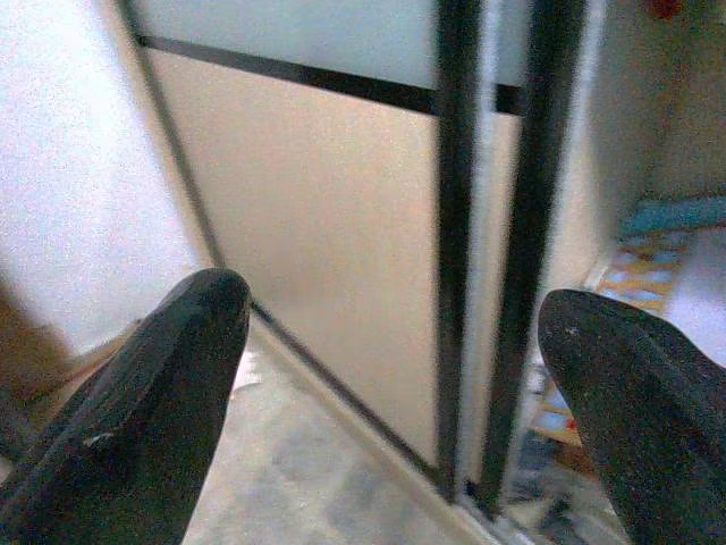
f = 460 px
The depth gap between the surface at (669, 271) and the farther surface at (317, 426) is 37.1cm.
